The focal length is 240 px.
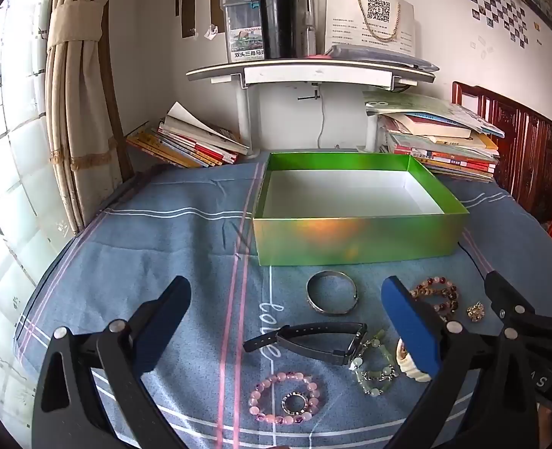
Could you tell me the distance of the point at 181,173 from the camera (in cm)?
54.0

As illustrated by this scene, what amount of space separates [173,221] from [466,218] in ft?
1.487

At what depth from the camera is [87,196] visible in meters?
0.379

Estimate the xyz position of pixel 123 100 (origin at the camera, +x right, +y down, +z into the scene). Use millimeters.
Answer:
(-413, -320, 463)

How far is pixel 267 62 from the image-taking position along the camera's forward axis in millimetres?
308

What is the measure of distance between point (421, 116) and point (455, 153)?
0.404 ft

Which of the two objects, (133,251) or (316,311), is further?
(133,251)

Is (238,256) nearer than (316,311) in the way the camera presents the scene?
No

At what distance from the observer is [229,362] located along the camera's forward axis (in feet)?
0.624

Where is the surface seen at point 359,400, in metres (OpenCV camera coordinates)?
(0.069, 0.153, 0.150)

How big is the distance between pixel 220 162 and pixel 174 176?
121 millimetres

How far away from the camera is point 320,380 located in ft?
0.566

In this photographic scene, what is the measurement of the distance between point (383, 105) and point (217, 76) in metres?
0.315

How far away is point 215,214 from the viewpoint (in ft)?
1.291

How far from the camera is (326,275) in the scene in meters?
0.273

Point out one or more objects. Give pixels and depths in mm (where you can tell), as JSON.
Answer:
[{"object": "white shelf stand", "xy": [312, 73], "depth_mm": 310}, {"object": "silver bangle", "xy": [333, 312]}, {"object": "open green box", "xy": [361, 235], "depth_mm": 252}, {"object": "small ring", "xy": [295, 394]}, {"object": "green jade bracelet", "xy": [376, 391]}, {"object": "pink bead bracelet", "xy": [264, 382]}]

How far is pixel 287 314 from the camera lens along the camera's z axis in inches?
9.26

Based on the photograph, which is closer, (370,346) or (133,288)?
(370,346)
